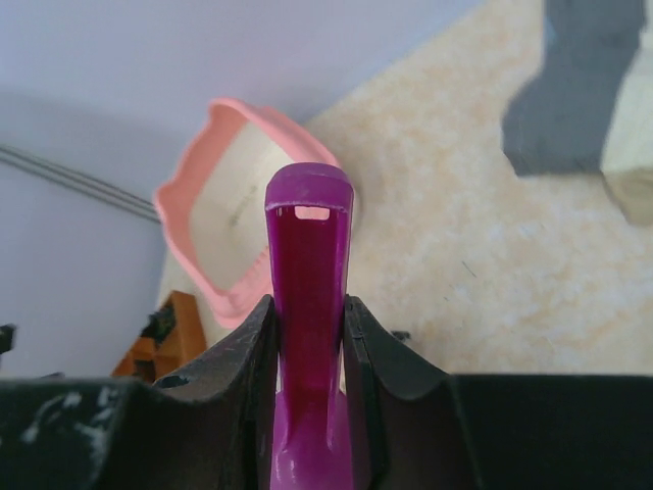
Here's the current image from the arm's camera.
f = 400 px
Give me the range from the camera to the purple phone case at column 308, row 265. Tell me briefly.
Close to 114mm.
Which one's nearer, point column 172, row 331 or point column 409, row 60? Answer in a sentence.
It looks like point column 409, row 60 is nearer.
Tell me the distance between the camera and point column 475, row 162. Tell me briefly.
Looks like 453mm.
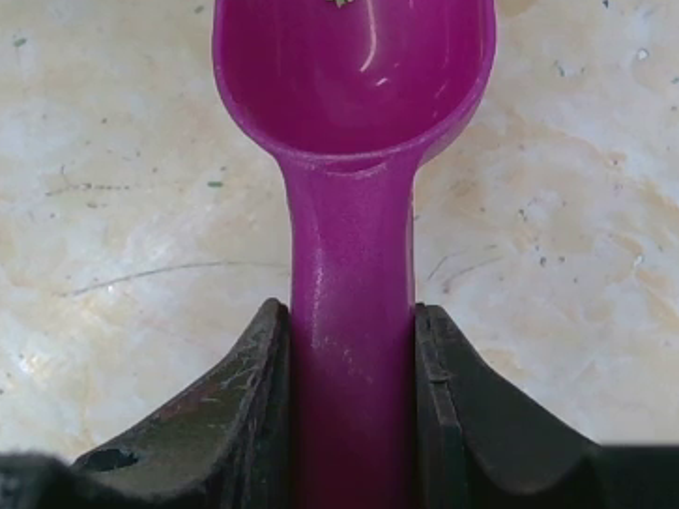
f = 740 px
Give me the range from the camera to the magenta scoop at column 358, row 81. Tell me briefly.
Close to 168mm.
Which one's nearer, point column 339, row 29 or point column 565, row 392? Answer in a sentence.
It looks like point column 339, row 29 is nearer.
Tell me the distance between the camera and point column 560, row 232. Tell me briefly.
Looks like 291mm.
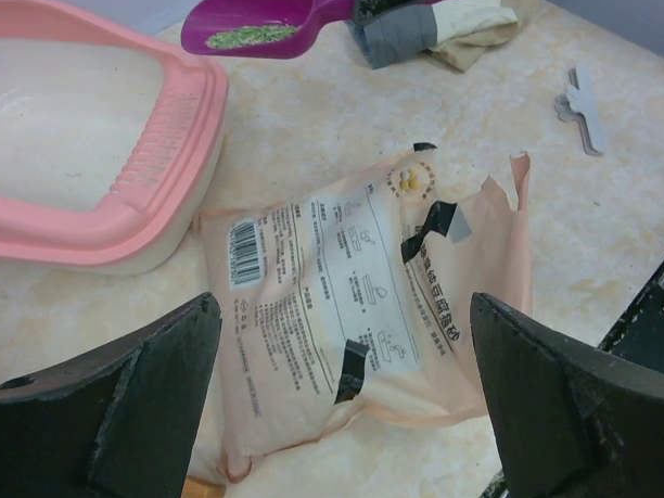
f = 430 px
Give me the range from the camera to the bag at column 316, row 282. Tell me briefly.
Close to 341mm.
Which one's nearer, point column 500, row 195 or point column 222, row 232? Answer in a sentence.
It looks like point column 500, row 195 is nearer.
Tell me the distance between the camera and point column 502, row 118. Tell me briefly.
Looks like 524mm.
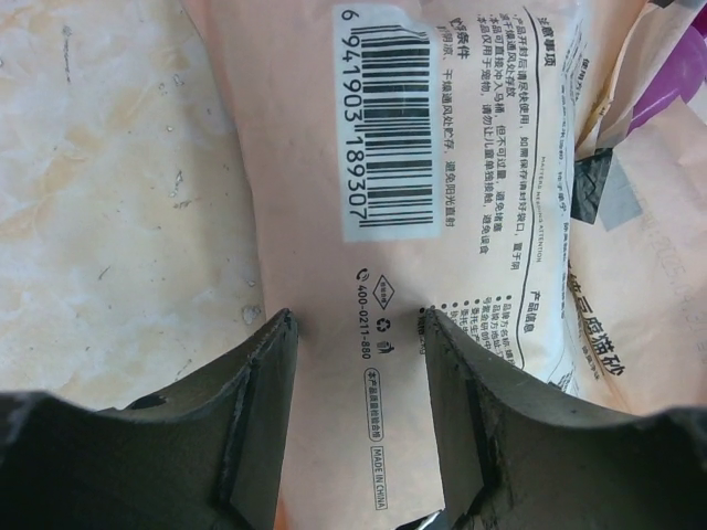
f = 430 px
Give me the range from the camera to the marbled table at column 99, row 166. Tell me briefly.
Close to 163mm.
Which one's nearer, the paper bag at column 287, row 166 or point column 148, row 92? Answer in a sentence.
It looks like the paper bag at column 287, row 166 is nearer.
Tell me the distance between the camera and point column 294, row 272. Tell me briefly.
Looks like 147mm.
